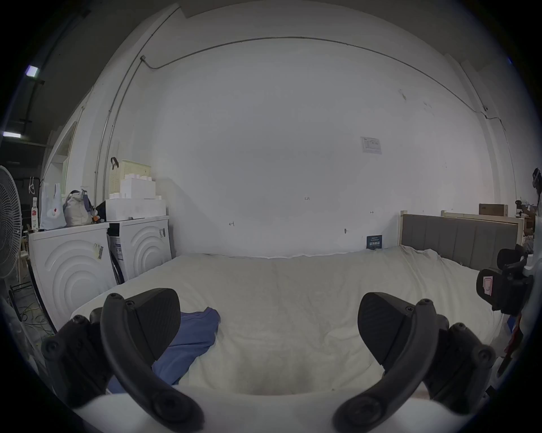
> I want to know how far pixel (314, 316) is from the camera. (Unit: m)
0.48
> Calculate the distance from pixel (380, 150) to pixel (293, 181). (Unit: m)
0.94
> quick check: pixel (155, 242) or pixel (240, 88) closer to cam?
pixel (155, 242)
